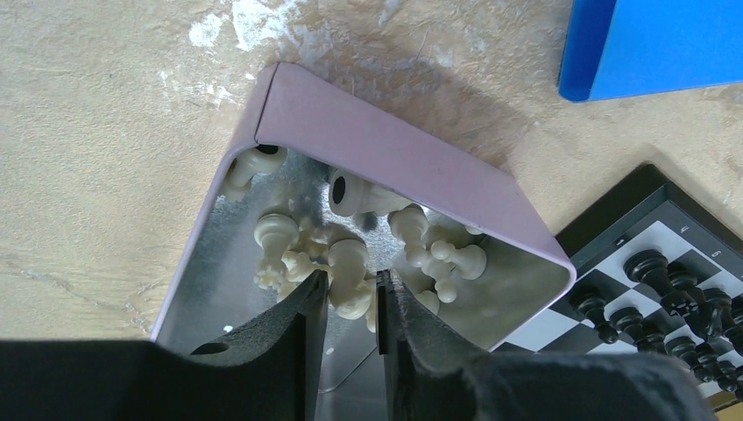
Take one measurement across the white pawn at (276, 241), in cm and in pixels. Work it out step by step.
Physical span ≈ 2.9 cm
Opposite edges: (276, 214), (276, 288)
Apparent span = 288 − 214 = 74 px
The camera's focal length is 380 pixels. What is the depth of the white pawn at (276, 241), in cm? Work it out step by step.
Depth = focal length × physical span / apparent span = 380 × 2.9 / 74 = 14.9 cm
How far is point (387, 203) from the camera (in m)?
0.14
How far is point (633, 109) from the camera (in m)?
0.14
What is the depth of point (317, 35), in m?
0.11
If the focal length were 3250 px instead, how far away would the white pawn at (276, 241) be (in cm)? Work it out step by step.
Depth = focal length × physical span / apparent span = 3250 × 2.9 / 74 = 127.4 cm
